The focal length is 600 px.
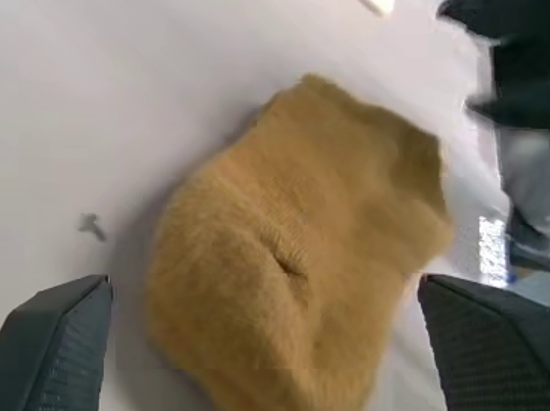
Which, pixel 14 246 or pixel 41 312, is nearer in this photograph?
pixel 41 312

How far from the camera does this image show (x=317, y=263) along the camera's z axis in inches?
7.13

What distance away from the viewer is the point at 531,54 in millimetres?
270

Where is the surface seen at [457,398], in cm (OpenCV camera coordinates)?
(2.8, 3.0, 9.1)

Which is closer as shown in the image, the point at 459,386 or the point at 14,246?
the point at 459,386

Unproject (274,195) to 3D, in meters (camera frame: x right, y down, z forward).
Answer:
(-0.001, -0.003, 0.190)

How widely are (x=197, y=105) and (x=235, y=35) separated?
0.07 m

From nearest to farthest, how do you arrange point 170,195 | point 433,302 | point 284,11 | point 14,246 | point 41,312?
point 41,312 < point 433,302 < point 14,246 < point 170,195 < point 284,11

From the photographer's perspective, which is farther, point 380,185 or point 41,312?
point 380,185

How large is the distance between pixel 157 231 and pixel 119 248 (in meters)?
0.01

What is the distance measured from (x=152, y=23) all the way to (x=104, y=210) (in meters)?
0.10

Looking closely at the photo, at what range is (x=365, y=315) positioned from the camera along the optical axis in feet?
0.59

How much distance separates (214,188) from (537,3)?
0.16m

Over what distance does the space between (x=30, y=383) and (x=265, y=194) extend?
128 mm

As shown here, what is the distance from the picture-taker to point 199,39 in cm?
24.6

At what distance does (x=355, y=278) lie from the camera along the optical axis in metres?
0.19

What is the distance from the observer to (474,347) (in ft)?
0.28

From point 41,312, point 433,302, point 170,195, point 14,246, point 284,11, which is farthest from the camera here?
point 284,11

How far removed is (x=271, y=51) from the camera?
283 millimetres

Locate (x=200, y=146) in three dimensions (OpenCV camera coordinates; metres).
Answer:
(-0.026, -0.020, 0.203)

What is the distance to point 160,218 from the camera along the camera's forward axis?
0.17 m

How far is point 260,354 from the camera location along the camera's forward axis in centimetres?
13.9

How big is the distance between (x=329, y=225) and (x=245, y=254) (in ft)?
0.19
